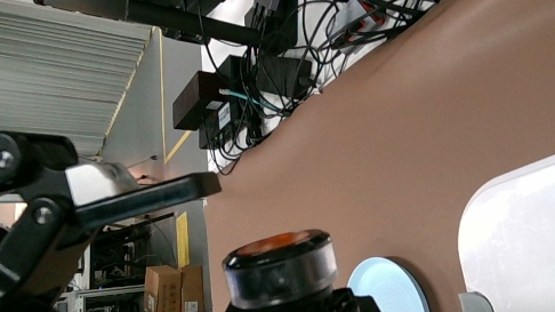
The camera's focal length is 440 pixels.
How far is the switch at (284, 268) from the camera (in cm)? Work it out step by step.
Physical span ~ 3.4 cm
Edge pixels: (227, 282), (335, 256)
Span in the image = sqrt((335 - 227)**2 + (282 - 256)**2) = 111 px
Distance from the camera = focal length * physical span / span in the image = 440 * 3.4 / 111 = 13.5 cm
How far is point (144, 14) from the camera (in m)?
0.86
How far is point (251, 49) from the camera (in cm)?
107.9
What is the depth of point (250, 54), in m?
1.07
